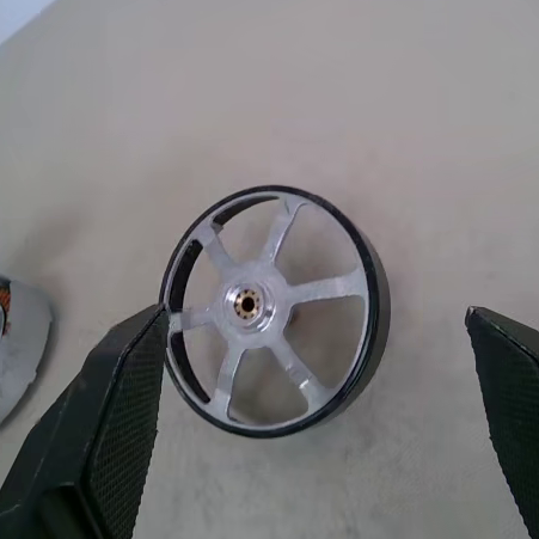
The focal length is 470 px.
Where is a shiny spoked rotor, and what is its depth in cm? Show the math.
Location: (252, 306)
Opposite edges: (274, 187), (274, 436)
Size in the image = 436 - 187 = 249 px
True size ≈ 8.1 cm
Distance from the camera = focal length × true size / size in the image = 470 × 8.1 / 249 = 15.3 cm
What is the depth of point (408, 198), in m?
0.17
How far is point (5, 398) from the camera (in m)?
0.24
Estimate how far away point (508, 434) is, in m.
0.09
